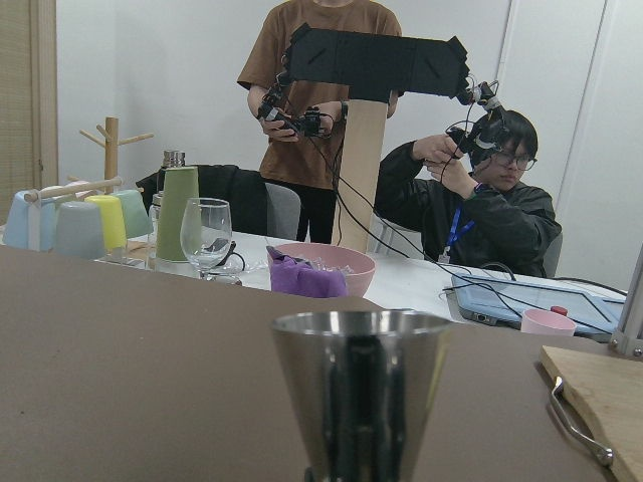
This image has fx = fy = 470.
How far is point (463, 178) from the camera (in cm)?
127.2
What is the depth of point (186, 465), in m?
0.30
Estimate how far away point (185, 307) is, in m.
0.54
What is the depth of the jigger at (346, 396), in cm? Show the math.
Actual span ≈ 3.6 cm
Opposite edges: (290, 396), (433, 396)
Span in pixels = 433 − 290 = 143 px
Distance = focal length × actual span ÷ span in pixels = 470 × 3.6 ÷ 143 = 11.8 cm
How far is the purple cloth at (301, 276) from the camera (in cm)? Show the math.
Actual span ≈ 12.3 cm
Opposite edges: (270, 271), (345, 285)
Span in pixels = √((345 − 270)² + (285 − 271)²) = 76 px
Distance = focal length × actual span ÷ span in pixels = 470 × 12.3 ÷ 76 = 76.1 cm
